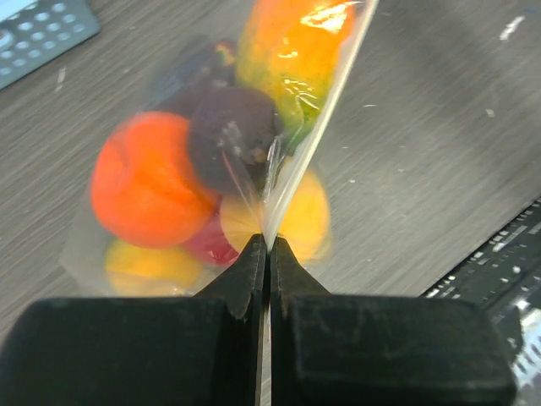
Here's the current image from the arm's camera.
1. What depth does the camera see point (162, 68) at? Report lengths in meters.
0.315 meters
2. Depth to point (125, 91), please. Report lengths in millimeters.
312 millimeters
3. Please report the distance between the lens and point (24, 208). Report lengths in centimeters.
30.4 centimeters
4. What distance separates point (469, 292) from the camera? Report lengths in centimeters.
32.3 centimeters
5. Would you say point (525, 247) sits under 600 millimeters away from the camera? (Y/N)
Y
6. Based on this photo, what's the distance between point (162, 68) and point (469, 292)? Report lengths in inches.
14.5 inches
